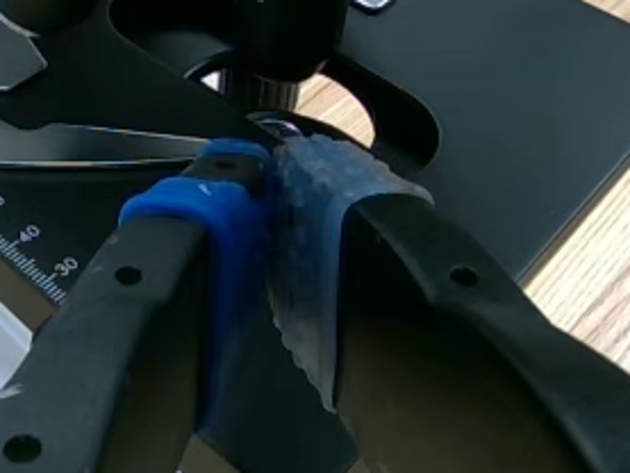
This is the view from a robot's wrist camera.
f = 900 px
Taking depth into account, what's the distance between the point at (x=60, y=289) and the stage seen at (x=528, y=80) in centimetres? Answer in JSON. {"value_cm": 10}
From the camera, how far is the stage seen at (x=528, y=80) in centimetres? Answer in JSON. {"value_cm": 19}
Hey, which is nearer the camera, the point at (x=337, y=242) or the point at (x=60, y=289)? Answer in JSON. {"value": "point at (x=337, y=242)"}
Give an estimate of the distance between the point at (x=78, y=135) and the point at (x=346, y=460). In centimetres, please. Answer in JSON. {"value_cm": 7}
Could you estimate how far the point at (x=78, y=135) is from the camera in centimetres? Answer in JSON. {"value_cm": 16}
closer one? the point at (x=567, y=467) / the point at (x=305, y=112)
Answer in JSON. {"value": "point at (x=567, y=467)"}
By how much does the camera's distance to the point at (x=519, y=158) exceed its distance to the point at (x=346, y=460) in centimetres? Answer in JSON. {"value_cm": 3}
